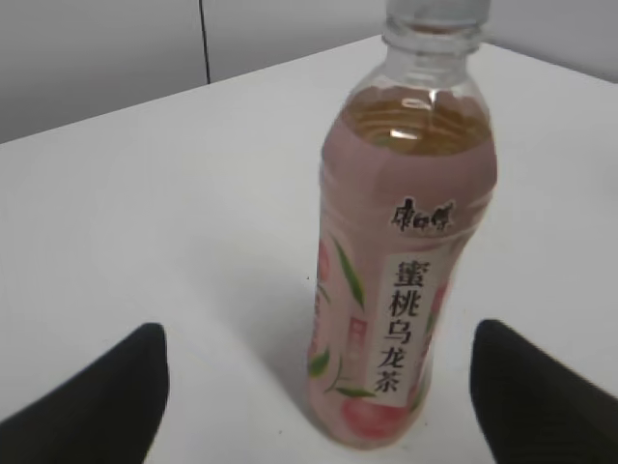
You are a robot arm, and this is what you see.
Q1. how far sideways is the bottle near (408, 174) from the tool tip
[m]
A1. 0.028 m right, approximately.

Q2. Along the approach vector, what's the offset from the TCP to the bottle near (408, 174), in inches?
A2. That'd be 1.7 in.

